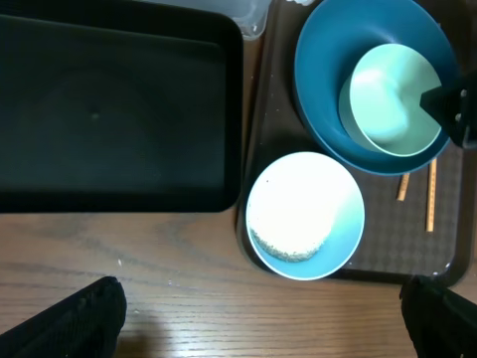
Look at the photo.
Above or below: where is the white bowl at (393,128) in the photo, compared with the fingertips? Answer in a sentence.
In the photo, the white bowl at (393,128) is above the fingertips.

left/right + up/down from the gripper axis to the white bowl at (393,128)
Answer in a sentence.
In the gripper frame, pointing the fingers straight at the white bowl at (393,128) calls for a shift of 15.3 cm to the right and 4.0 cm down.

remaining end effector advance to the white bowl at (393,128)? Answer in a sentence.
The remaining forward travel before the fingers are even with the white bowl at (393,128) is 29.4 cm.

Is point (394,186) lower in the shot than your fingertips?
No.

